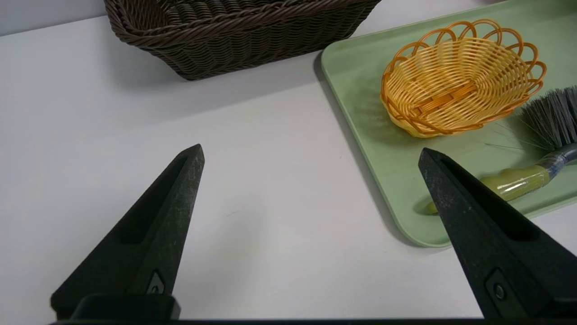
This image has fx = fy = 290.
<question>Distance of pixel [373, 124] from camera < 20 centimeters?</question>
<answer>No.</answer>
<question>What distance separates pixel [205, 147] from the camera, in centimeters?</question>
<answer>About 32.1 centimeters.</answer>
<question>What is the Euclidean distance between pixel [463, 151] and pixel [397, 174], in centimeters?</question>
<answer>About 8.0 centimeters.</answer>
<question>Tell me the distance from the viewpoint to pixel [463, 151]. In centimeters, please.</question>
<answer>About 31.3 centimeters.</answer>
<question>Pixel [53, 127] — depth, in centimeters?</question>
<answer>About 33.4 centimeters.</answer>
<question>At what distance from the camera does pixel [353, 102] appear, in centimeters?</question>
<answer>About 34.1 centimeters.</answer>
